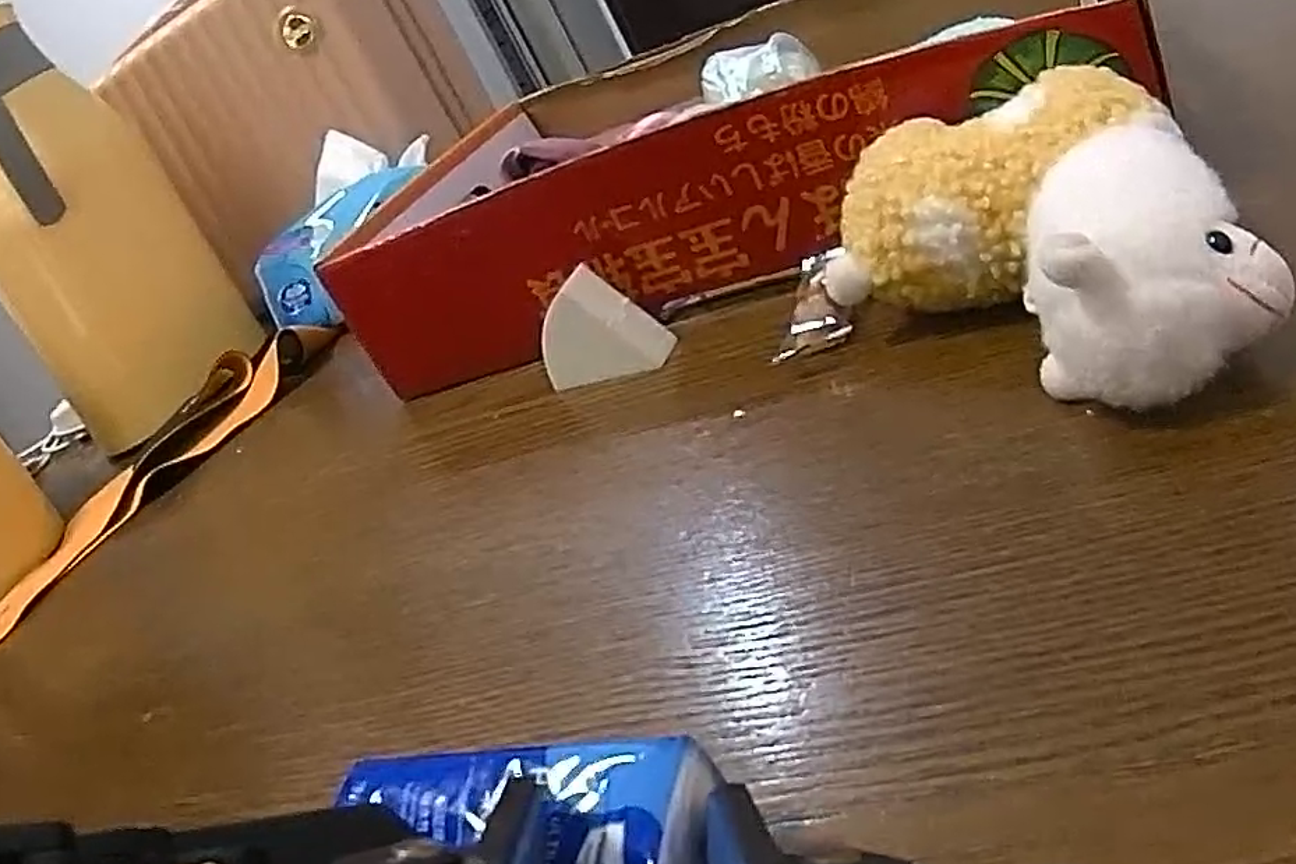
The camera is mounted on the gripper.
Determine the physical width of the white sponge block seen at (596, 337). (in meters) Best guess: 0.037 meters.
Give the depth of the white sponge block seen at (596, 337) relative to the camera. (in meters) 0.352 meters or so.
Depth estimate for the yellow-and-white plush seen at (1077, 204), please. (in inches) It's roughly 8.3 inches from the lens.
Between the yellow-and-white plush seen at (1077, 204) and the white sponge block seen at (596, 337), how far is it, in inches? That's roughly 7.1 inches.
